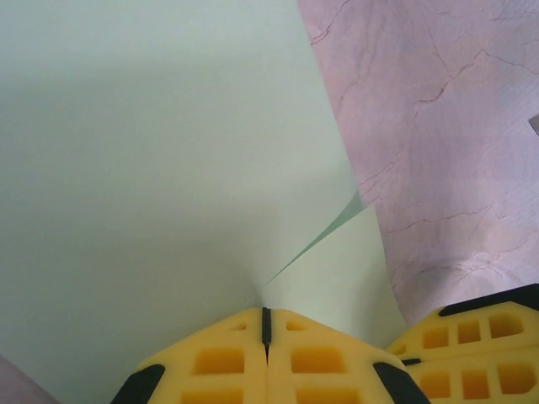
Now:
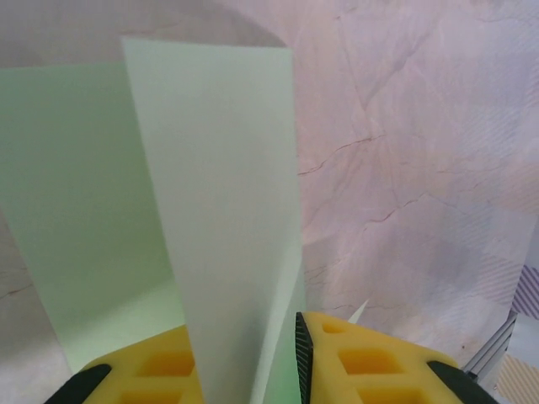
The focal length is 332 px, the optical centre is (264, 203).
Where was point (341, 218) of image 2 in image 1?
[379, 104]
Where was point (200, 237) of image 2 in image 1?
[179, 165]
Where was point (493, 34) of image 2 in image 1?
out of view
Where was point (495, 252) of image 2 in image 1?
out of view
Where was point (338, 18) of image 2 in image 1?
out of view
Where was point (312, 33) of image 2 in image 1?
out of view
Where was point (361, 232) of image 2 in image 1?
[412, 120]
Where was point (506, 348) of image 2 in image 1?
out of view
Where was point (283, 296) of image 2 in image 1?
[333, 226]
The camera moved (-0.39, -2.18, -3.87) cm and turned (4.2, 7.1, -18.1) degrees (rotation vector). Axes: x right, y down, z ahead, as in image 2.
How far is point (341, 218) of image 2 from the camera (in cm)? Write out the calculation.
Match in image 1: (379, 104)
Lens distortion: small
With the camera's turn undone = (379, 104) rotated by (-4.2, -7.1, 18.1) degrees = (354, 165)
Shift in y = 165 − 218 = -53 px
Pixels from centre = 165 − 203 = -38 px
Depth = (focal length × move down − pixels from centre × move ahead) ÷ shift = (332 × (-2.18) − (-38) × (-3.87)) ÷ (-53) = (-723.76 − 147.06) ÷ (-53) = -870.82 ÷ (-53) = 16.4 cm
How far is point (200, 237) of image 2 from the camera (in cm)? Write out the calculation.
Match in image 1: (179, 165)
Lens distortion: small
With the camera's turn undone = (179, 165) rotated by (-4.2, -7.1, 18.1) degrees = (148, 156)
Shift in y = 156 − 237 = -81 px
Pixels from centre = 156 − 203 = -47 px
Depth = (focal length × move down − pixels from centre × move ahead) ÷ shift = (332 × (-2.18) − (-47) × (-3.87)) ÷ (-81) = (-723.76 − 181.89) ÷ (-81) = -905.65 ÷ (-81) = 11.2 cm
